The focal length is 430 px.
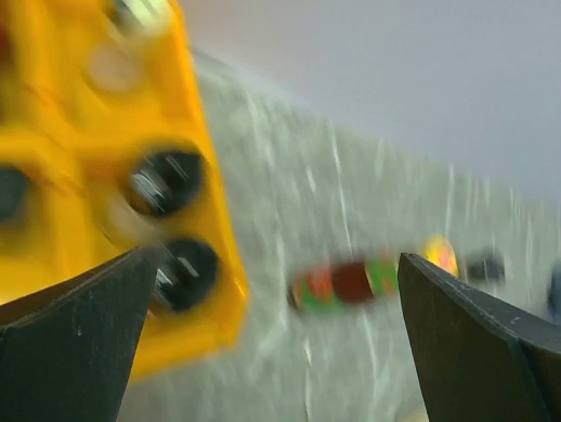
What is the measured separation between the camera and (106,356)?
0.11m

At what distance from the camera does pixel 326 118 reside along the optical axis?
55.6cm

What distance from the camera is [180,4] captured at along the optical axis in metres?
0.41

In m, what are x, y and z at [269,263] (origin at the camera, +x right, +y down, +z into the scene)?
(-0.012, 0.055, 0.453)

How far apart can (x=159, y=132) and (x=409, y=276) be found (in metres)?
0.27

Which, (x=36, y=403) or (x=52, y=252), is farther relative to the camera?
(x=52, y=252)

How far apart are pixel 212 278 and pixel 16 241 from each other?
0.517 feet

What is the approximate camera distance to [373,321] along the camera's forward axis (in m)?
0.50

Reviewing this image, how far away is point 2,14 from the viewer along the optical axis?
1.053 feet

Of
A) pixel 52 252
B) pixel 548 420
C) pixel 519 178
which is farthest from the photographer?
pixel 519 178

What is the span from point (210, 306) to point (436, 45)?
0.35 metres

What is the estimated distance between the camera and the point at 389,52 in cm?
45.5

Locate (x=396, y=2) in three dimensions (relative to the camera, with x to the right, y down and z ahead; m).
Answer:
(0.110, -0.196, 0.393)

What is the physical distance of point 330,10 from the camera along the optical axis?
40.7 cm

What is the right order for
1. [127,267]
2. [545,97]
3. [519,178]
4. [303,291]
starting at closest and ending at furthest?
[127,267] → [303,291] → [545,97] → [519,178]

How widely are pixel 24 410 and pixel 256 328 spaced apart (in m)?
0.36

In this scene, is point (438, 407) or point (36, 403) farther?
point (438, 407)

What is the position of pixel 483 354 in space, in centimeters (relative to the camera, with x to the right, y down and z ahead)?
(4.0, 2.8, 8.1)

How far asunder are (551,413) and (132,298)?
0.11 m

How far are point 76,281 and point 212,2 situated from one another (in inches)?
14.70

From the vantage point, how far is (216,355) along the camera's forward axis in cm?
39.8

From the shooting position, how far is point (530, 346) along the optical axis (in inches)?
2.68

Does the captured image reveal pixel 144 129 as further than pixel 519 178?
No
